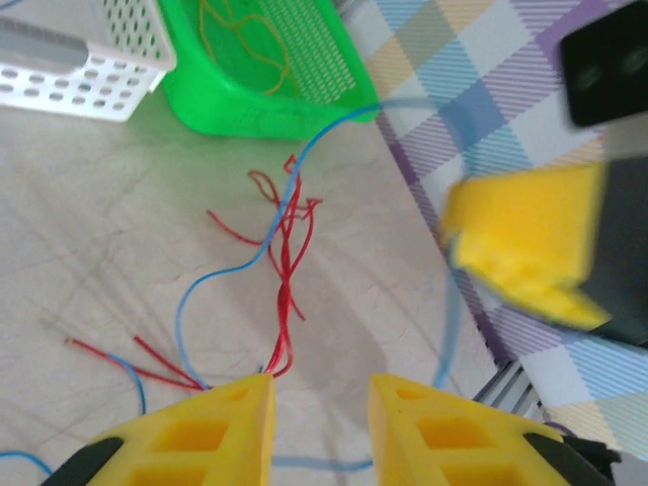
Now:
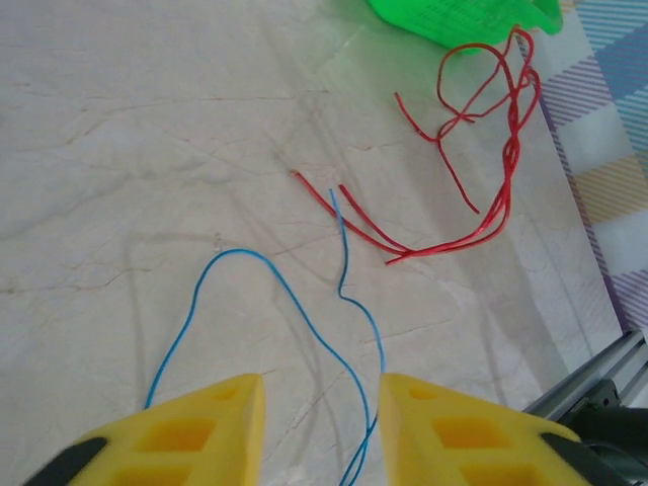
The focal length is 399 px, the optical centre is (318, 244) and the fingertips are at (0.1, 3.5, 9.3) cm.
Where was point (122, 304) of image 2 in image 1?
out of view
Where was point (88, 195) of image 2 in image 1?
out of view
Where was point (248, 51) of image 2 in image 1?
[12, 217]
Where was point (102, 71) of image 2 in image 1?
out of view
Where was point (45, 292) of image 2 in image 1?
out of view
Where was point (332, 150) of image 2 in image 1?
[127, 296]
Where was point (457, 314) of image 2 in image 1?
[292, 424]
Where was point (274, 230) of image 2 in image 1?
[44, 413]
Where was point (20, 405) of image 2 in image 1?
out of view
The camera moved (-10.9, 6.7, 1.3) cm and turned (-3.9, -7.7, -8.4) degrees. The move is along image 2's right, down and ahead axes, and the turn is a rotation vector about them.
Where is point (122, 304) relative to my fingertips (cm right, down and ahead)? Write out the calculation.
In image 1: out of view, so can't triangulate
Depth ≈ 17.2 cm
Right of the camera = (x − centre x) × depth / focal length = (122 − 318) × 17.2 / 399 = -8.4 cm
Down from the camera = (y − centre y) × depth / focal length = (304 − 244) × 17.2 / 399 = 2.6 cm
Offset = (right, down, depth) − fingertips = (-8.4, 2.6, 17.2) − (0.1, 3.5, 9.3) = (-8.5, -0.9, 7.9) cm
Is that point where the fingertips would close? no
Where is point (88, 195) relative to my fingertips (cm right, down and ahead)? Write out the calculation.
In image 1: out of view, so can't triangulate
Depth ≈ 17.6 cm
Right of the camera = (x − centre x) × depth / focal length = (88 − 318) × 17.6 / 399 = -10.1 cm
Down from the camera = (y − centre y) × depth / focal length = (195 − 244) × 17.6 / 399 = -2.2 cm
Offset = (right, down, depth) − fingertips = (-10.1, -2.2, 17.6) − (0.1, 3.5, 9.3) = (-10.2, -5.7, 8.3) cm
Is that point where the fingertips would close? no
